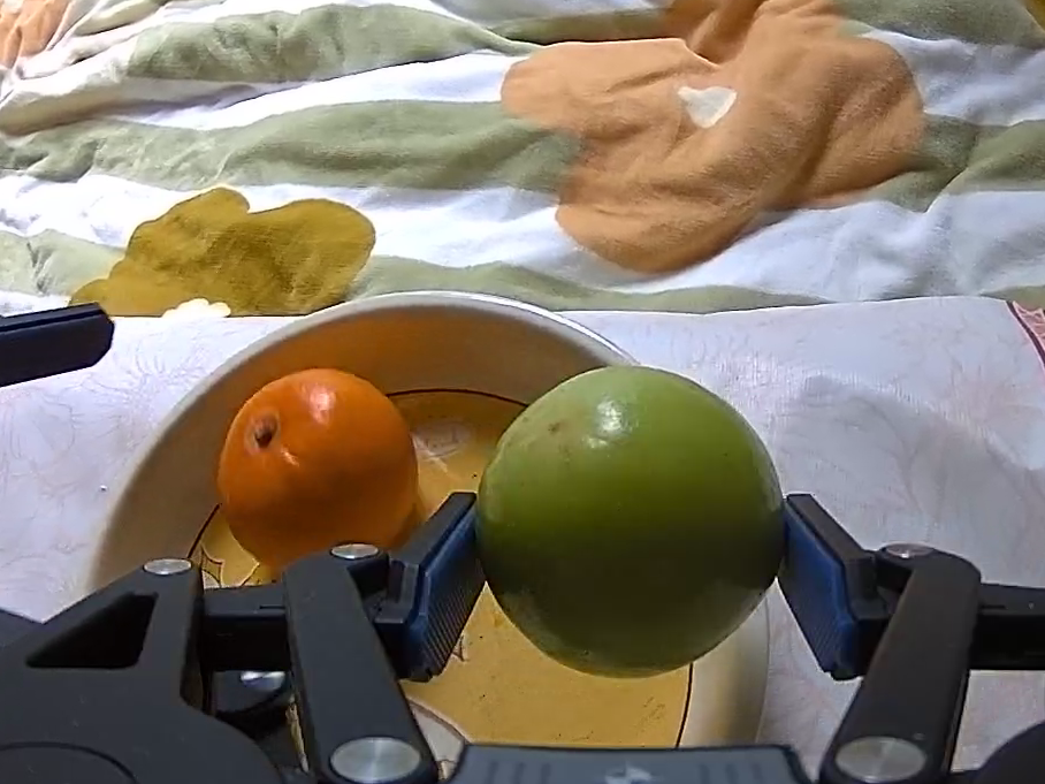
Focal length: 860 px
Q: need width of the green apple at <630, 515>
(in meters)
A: About 0.047m across.
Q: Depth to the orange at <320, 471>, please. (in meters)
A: Approximately 0.207m.
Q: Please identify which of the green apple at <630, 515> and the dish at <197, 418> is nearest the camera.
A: The green apple sits closer.
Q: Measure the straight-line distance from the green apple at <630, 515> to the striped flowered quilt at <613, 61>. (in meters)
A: I get 0.520m.
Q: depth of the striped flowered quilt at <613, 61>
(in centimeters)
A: Depth: 59.4cm.
